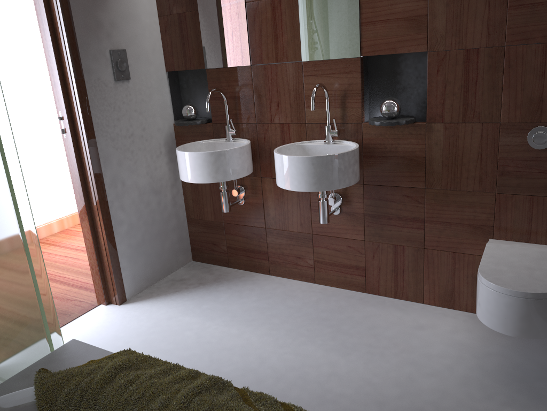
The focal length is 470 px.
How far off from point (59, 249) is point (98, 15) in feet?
6.51

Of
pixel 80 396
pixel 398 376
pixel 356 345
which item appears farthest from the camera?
pixel 356 345

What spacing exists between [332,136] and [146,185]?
3.88ft

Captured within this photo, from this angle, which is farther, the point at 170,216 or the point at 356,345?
the point at 170,216

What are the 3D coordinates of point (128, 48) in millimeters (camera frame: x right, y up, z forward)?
(-814, 877, 2659)

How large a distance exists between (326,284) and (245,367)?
2.76 feet

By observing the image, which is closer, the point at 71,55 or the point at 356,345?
the point at 356,345

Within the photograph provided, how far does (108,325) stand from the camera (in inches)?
101

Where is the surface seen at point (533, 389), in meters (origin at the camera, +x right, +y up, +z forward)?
(1.01, -0.71, 1.84)

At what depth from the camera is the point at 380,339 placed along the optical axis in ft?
7.34

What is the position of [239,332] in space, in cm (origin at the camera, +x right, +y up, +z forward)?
(-17, -64, 239)

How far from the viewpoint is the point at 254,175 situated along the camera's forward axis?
2816 mm

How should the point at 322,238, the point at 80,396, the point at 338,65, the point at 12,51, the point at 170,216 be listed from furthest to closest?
1. the point at 12,51
2. the point at 170,216
3. the point at 322,238
4. the point at 338,65
5. the point at 80,396

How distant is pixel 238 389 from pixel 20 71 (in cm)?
349

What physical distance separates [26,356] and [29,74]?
303cm

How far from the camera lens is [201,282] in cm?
297

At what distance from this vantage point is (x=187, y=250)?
3.25m

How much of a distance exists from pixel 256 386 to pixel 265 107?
1458mm

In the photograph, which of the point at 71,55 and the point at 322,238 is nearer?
the point at 71,55

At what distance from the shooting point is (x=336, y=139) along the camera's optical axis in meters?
2.47

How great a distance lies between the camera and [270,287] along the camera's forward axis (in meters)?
2.83

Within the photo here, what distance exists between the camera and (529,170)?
2.06 m

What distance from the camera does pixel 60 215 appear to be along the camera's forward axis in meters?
4.16
